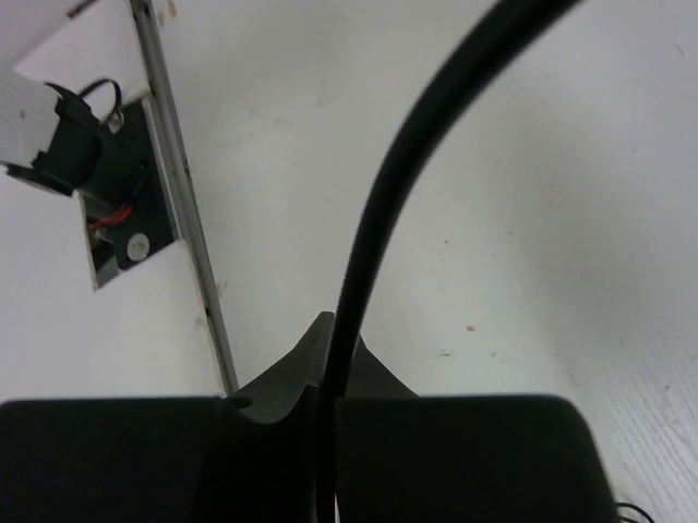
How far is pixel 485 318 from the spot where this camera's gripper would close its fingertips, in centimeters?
20.2

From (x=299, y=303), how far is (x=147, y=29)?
422 mm

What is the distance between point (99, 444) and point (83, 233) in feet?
1.811

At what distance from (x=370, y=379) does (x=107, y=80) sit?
581 mm

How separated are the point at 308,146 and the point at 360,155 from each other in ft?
0.184

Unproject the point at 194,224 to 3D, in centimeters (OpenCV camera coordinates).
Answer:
(-16.1, -4.1, 44.2)

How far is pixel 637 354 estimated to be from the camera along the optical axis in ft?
0.921

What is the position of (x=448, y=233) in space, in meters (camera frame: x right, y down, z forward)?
(0.078, -0.025, 0.345)

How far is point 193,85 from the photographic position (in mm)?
485

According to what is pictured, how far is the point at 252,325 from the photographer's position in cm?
39.3

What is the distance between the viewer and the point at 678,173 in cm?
29.3

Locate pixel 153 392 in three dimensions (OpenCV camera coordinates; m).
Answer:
(-0.192, 0.124, 0.414)

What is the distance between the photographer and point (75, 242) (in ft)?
1.633

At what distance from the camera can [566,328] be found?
29.9 centimetres

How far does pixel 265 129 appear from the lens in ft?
1.424

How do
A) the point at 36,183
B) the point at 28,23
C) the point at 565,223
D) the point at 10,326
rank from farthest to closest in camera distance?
the point at 28,23 > the point at 10,326 > the point at 36,183 > the point at 565,223

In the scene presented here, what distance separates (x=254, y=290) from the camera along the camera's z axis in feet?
1.313

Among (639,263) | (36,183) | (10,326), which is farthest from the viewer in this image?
(10,326)

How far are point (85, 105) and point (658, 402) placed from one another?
51.3 centimetres

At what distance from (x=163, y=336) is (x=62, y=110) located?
0.718ft

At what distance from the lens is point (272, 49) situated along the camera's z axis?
45.2 centimetres

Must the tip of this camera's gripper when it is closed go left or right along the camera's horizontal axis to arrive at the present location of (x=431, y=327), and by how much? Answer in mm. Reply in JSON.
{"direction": "right", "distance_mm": 67}

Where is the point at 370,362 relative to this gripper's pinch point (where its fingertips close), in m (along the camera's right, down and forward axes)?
(0.010, 0.003, -0.051)

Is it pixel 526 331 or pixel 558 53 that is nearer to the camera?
pixel 526 331

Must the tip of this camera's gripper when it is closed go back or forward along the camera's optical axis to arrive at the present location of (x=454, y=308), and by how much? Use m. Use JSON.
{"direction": "forward", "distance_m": 0.182}

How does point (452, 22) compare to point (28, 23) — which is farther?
point (28, 23)
